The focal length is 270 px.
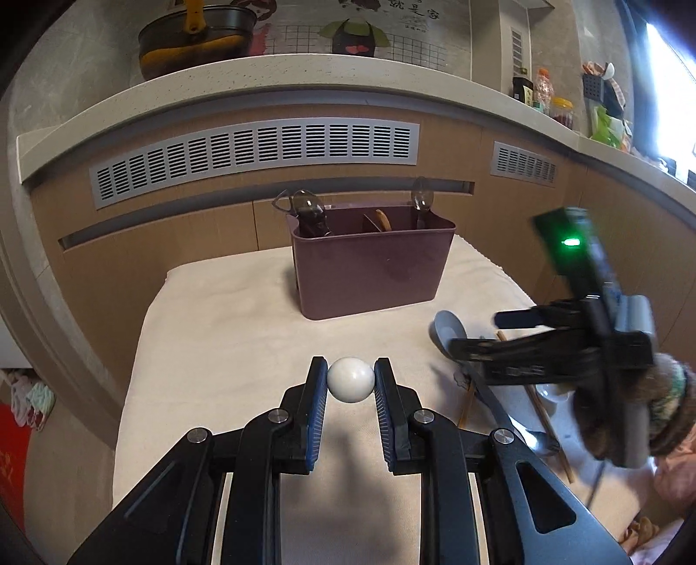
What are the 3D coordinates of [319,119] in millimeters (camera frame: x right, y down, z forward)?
(-45, -268, 348)

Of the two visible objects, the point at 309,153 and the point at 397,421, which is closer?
the point at 397,421

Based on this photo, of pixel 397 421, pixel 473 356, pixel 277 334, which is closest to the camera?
pixel 397 421

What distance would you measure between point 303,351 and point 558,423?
276 mm

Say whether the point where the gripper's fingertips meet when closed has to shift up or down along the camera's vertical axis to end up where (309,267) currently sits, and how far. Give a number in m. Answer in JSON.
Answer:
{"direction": "up", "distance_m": 0.061}

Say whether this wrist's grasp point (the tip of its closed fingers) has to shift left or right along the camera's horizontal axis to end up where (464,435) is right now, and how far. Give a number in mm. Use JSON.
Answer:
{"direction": "right", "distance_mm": 35}

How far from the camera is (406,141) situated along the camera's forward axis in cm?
40.4

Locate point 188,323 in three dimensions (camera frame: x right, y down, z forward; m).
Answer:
(-0.199, 0.036, 0.288)

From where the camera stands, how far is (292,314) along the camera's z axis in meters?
0.310

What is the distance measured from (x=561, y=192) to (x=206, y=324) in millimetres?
917

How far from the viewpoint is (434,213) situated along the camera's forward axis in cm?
31.7

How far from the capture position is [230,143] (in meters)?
0.329

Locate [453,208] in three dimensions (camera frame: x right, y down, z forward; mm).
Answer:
(216, -177, 506)

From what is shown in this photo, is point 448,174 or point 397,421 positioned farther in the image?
point 448,174

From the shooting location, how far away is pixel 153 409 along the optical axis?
18.8 centimetres

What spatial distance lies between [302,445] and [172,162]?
43.5 cm

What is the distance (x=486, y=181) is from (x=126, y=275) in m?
0.761

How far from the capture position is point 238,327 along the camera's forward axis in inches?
11.33

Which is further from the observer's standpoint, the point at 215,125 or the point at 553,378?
the point at 215,125

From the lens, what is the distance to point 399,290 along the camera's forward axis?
31.0 centimetres

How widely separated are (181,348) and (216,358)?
50 mm

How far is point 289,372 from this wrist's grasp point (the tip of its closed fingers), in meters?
0.132

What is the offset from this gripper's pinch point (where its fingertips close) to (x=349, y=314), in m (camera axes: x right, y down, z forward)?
(0.001, -0.011, 0.181)

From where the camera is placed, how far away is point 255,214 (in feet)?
1.344

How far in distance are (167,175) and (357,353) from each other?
0.388 meters

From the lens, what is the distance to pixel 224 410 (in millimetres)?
202

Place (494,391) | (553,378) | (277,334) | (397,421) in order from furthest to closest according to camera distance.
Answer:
1. (277,334)
2. (494,391)
3. (553,378)
4. (397,421)
